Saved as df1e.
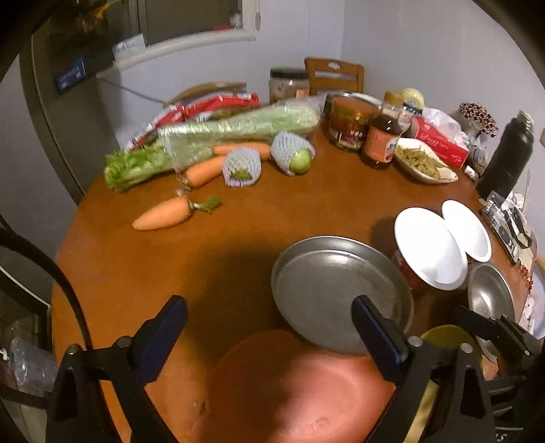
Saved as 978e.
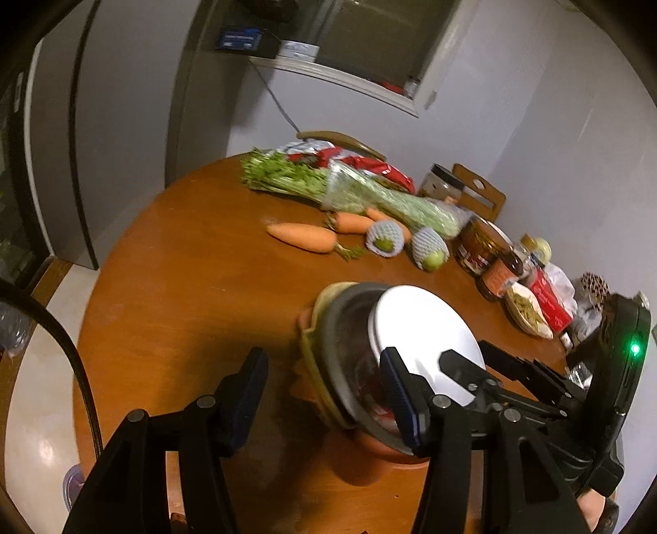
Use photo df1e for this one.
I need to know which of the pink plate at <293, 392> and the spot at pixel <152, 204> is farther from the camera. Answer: the spot at pixel <152, 204>
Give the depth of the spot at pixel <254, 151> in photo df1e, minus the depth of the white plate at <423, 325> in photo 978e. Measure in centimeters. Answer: 13.8 centimeters
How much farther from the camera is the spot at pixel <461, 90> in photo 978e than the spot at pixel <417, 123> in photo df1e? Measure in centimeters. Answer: 52.2 centimeters
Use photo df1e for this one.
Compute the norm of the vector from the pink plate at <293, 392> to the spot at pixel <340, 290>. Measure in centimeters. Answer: roughly 10.6 centimeters
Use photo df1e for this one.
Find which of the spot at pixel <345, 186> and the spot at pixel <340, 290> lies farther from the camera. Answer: the spot at pixel <345, 186>
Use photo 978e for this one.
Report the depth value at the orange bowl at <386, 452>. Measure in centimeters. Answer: roughly 10.9 centimeters
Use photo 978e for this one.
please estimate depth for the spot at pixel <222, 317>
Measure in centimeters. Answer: roughly 21.6 centimeters
